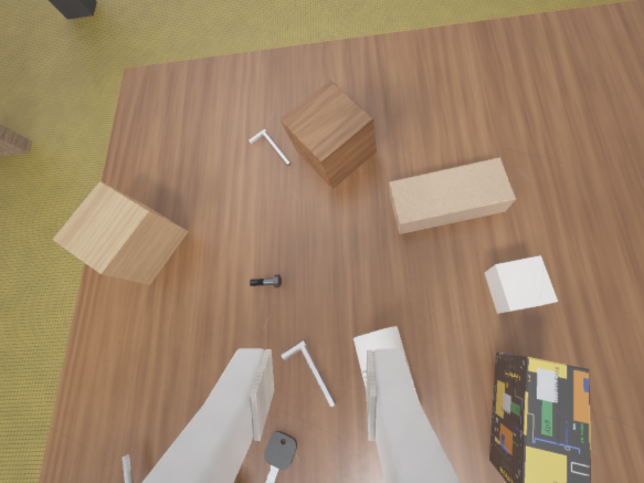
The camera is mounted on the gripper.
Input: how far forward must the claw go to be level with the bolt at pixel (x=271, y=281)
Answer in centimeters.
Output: Looks like 16.1 cm.
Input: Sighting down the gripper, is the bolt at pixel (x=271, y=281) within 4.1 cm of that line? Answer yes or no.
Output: No.
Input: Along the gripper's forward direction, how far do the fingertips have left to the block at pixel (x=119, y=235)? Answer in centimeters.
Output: Approx. 14.9 cm.
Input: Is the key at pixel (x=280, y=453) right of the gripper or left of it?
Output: Left.
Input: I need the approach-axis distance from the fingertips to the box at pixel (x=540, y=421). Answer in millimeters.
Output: 48 mm from the fingertips.
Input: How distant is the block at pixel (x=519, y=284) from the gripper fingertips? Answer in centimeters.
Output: The block at pixel (x=519, y=284) is 17.6 cm away.
